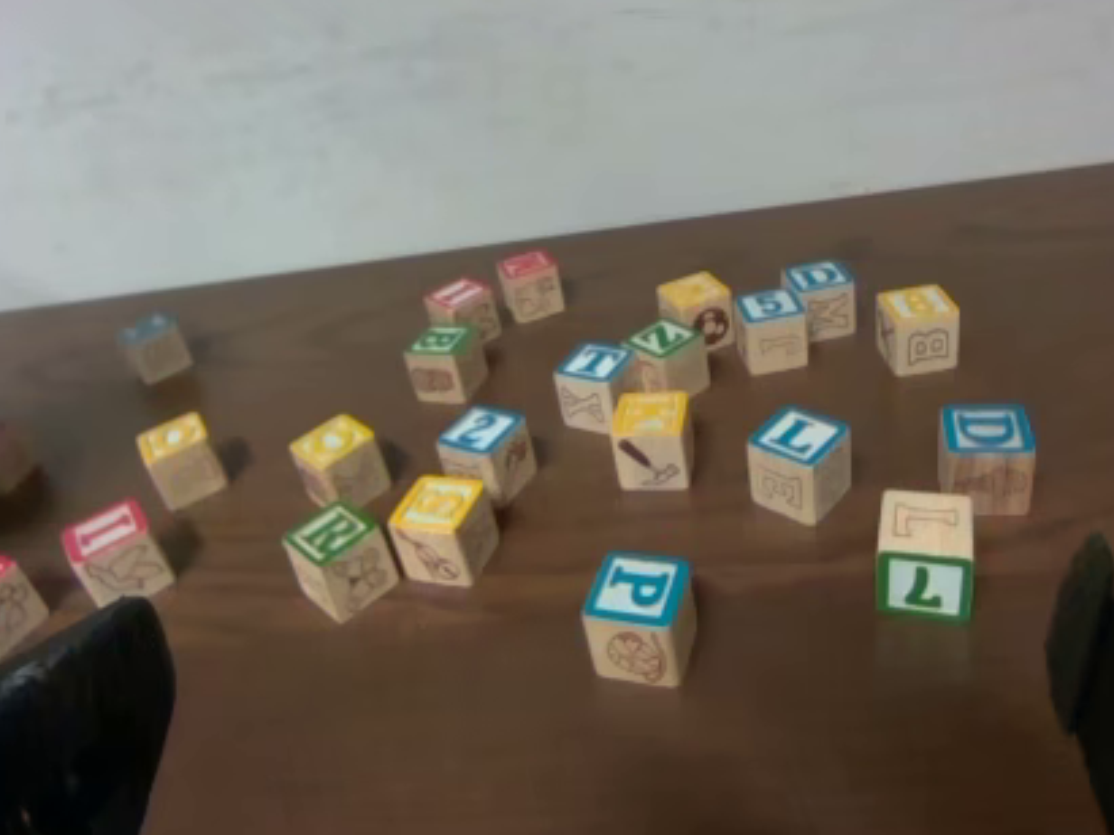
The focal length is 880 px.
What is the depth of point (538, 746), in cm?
28.0
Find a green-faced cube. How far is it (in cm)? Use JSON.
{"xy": [337, 548], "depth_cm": 32.9}
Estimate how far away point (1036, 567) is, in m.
0.309
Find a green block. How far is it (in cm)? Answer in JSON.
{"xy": [922, 581], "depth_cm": 28.9}
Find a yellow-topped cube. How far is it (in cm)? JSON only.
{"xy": [651, 418], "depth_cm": 36.7}
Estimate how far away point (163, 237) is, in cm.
63.8
